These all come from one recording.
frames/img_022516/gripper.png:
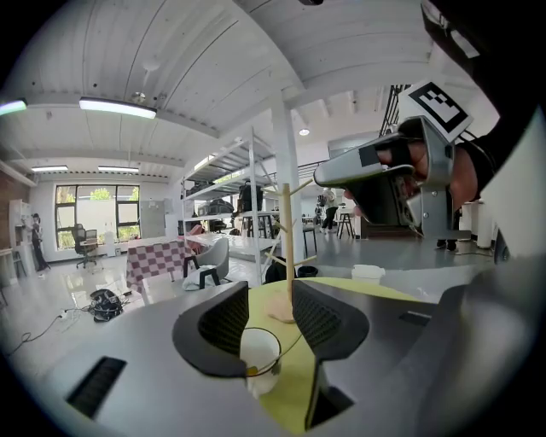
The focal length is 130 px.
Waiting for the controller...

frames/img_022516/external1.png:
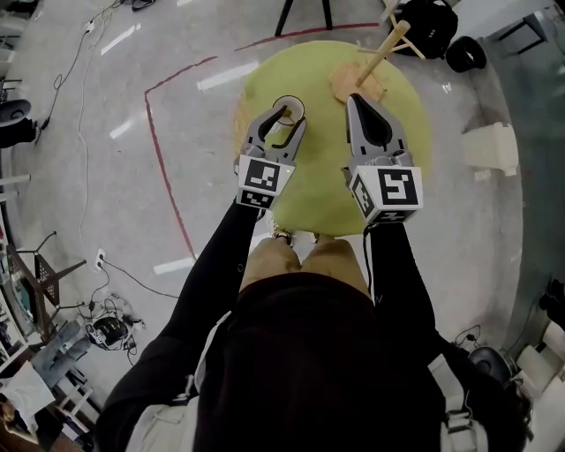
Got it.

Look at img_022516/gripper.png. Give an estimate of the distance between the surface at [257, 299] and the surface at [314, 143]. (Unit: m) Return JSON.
{"result_m": 8.73}
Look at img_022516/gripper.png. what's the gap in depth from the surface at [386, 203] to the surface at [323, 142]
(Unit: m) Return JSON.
{"result_m": 6.65}
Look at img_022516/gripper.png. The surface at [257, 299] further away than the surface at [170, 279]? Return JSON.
{"result": false}
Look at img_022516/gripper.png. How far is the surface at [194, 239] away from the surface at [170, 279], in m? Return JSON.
{"result_m": 0.87}
